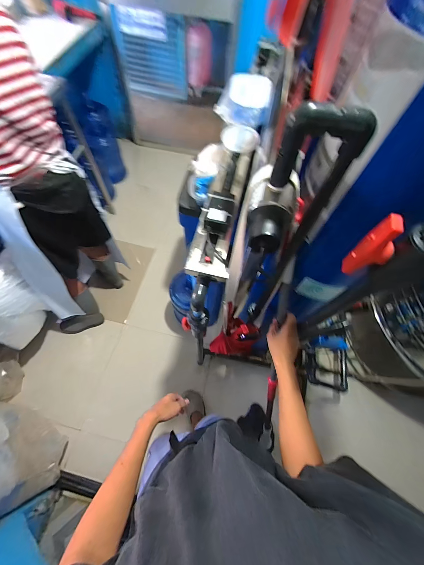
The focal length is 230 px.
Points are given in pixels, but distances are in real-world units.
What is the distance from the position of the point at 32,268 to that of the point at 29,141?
0.501 meters

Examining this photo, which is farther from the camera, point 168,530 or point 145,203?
point 145,203

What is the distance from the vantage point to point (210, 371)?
55.15 inches

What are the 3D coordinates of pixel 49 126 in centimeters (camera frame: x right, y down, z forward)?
(-49.3, -47.2, 69.2)

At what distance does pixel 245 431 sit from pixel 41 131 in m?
1.547

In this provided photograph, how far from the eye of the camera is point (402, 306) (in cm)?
101.5

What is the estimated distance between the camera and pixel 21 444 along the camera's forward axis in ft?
2.756

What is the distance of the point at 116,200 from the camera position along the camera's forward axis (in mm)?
1854

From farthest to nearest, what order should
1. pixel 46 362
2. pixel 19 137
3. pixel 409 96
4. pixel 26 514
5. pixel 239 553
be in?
1. pixel 46 362
2. pixel 26 514
3. pixel 19 137
4. pixel 409 96
5. pixel 239 553

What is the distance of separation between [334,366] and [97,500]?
1.416 meters

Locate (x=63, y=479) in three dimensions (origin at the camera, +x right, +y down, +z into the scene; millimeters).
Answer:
(-688, 914, 1062)

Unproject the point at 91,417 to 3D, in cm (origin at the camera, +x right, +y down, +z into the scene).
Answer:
(-65.5, 73.8, 124.7)

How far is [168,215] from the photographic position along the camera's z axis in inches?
76.96

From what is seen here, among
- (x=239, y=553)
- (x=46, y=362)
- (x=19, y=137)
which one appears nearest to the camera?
(x=239, y=553)

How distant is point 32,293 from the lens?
42.49 inches

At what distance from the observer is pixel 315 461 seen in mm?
402

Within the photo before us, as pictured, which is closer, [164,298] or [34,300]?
[34,300]

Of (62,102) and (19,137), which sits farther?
(62,102)

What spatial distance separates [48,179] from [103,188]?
3.116 ft

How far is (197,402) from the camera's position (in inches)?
50.65

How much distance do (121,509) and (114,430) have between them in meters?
1.028

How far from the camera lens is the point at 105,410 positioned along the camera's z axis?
127.6 centimetres

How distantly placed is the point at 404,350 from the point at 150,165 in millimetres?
1991
